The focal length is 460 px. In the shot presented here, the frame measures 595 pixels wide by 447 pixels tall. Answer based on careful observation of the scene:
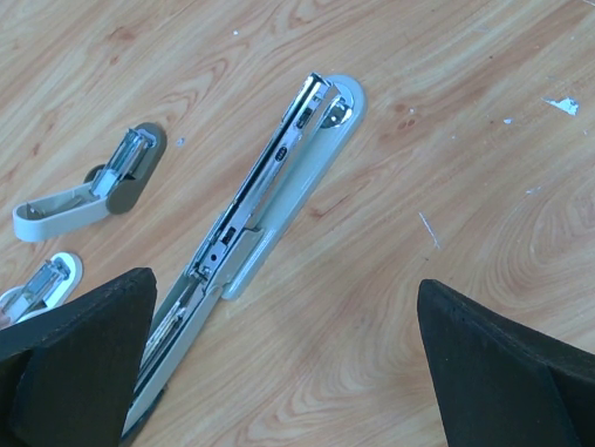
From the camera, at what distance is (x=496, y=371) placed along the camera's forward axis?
92mm

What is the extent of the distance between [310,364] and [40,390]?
0.651ft

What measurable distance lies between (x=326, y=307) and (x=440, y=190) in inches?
3.65

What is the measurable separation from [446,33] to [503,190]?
9.7 cm

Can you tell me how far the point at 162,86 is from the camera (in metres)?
0.33

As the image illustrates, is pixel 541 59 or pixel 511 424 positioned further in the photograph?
pixel 541 59

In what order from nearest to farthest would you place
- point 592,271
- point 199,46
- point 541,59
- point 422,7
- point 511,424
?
point 511,424, point 592,271, point 541,59, point 422,7, point 199,46

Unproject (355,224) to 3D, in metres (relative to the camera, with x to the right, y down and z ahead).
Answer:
(0.034, 0.001, 0.268)

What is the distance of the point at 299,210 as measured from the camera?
11.01 inches

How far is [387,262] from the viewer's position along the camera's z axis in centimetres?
25.9

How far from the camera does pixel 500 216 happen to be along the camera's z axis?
9.57 inches

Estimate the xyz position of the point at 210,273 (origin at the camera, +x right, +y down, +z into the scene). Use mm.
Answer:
(-52, 30, 270)

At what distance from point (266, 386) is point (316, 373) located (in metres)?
0.03

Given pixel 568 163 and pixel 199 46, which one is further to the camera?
pixel 199 46

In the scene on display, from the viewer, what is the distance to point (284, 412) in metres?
0.27

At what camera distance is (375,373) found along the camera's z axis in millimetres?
254

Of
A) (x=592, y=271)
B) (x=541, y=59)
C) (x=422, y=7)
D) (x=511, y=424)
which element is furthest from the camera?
(x=422, y=7)

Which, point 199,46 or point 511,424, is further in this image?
point 199,46

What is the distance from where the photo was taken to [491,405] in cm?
9.4

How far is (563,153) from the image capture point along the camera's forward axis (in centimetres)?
23.7

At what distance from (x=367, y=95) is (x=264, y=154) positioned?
7.3 cm

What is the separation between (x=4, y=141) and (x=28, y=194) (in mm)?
57

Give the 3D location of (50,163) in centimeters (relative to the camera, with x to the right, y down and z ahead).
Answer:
(-19.4, -4.7, 35.2)
